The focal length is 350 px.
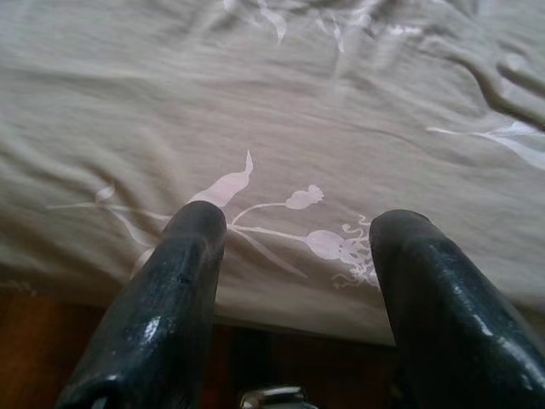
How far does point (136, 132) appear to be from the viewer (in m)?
0.265

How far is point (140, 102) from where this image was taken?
0.272 m

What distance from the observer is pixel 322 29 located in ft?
1.032

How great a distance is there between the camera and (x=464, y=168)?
0.293 m

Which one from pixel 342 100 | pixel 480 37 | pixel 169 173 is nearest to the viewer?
pixel 169 173

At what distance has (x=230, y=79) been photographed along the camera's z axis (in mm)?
288

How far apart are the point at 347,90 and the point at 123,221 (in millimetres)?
214

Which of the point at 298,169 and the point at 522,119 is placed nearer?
the point at 298,169

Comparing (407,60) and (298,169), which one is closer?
(298,169)

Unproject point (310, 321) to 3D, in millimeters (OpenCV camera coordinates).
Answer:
(28, 94, 274)

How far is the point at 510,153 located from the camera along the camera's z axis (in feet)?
0.994

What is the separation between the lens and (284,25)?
31.0cm

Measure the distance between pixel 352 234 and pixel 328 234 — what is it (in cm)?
1.9

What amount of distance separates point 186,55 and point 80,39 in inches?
3.40

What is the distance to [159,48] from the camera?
28.7 centimetres

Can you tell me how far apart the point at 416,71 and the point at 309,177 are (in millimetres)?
154

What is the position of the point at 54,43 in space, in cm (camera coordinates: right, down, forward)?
(-17.9, -12.9, 27.5)

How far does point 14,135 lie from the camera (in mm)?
252

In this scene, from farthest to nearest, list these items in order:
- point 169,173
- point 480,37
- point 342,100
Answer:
point 480,37 > point 342,100 > point 169,173

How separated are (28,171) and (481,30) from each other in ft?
1.410

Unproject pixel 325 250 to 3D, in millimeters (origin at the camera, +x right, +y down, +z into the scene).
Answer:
(38, 36, 260)

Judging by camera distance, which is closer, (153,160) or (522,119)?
(153,160)

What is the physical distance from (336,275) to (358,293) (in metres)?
0.022
